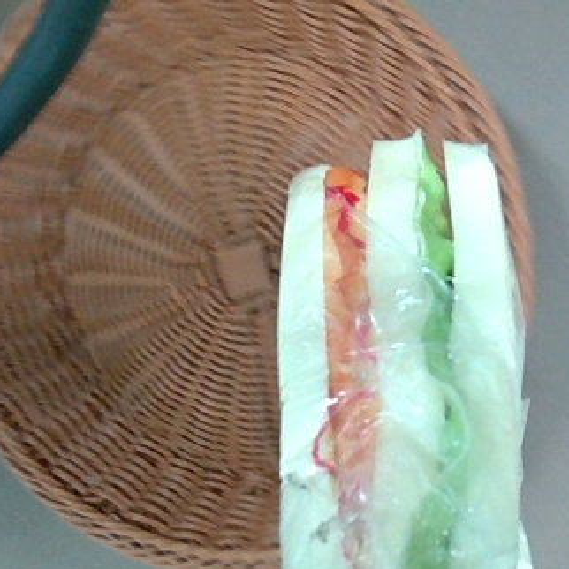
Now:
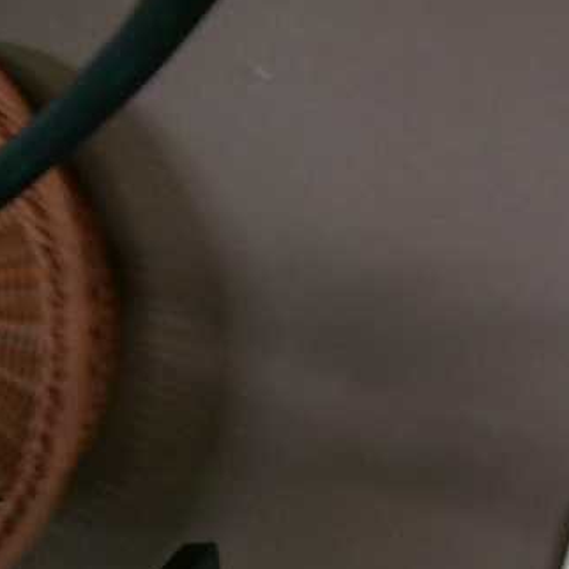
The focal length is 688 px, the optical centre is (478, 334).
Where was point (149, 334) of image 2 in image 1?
hidden
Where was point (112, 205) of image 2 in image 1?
hidden
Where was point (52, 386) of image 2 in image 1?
hidden
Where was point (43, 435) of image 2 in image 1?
hidden
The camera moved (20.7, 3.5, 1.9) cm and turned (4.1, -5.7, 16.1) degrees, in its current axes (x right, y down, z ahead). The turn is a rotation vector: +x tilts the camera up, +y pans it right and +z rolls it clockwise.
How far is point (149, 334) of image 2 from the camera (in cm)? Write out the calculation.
Same point in image 1: hidden, so can't triangulate
Depth ≈ 32.9 cm
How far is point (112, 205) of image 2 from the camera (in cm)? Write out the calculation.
Same point in image 1: hidden, so can't triangulate
Depth ≈ 32.7 cm
